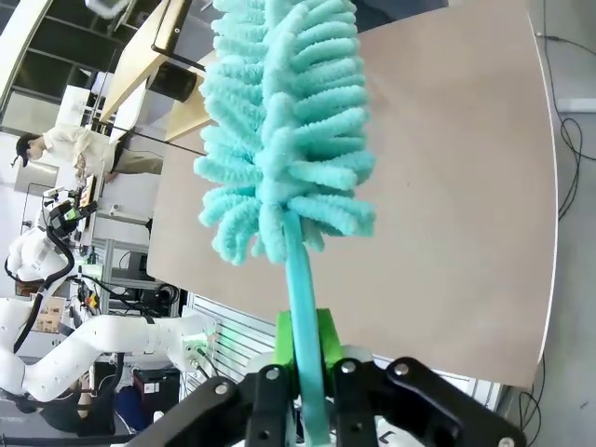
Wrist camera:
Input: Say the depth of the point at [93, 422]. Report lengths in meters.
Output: About 2.245 meters.
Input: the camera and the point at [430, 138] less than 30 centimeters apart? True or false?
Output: False.
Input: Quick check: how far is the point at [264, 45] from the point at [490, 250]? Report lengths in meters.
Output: The distance is about 0.383 meters.
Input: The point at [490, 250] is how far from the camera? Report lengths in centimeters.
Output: Around 39.1 centimeters.
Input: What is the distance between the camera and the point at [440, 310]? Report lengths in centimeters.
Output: Roughly 42.8 centimeters.
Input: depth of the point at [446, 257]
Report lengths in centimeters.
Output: Looks like 43.5 centimeters.
